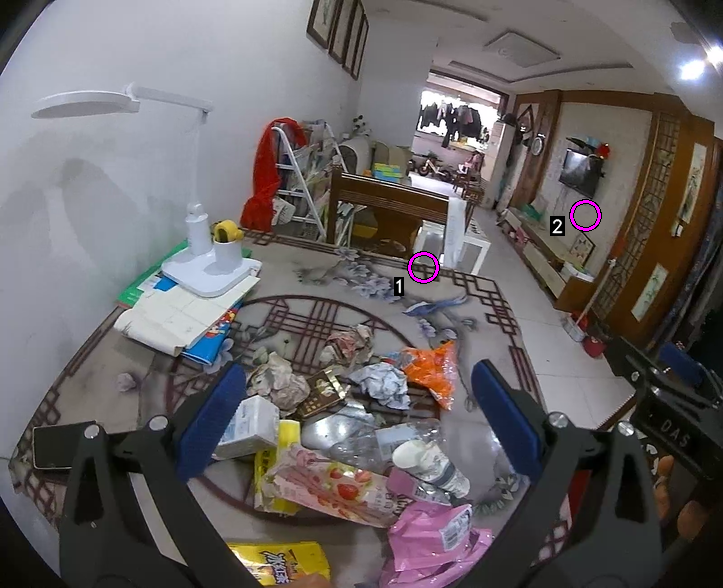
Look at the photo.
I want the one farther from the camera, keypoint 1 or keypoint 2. keypoint 2
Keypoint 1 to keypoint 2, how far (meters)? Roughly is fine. 2.9
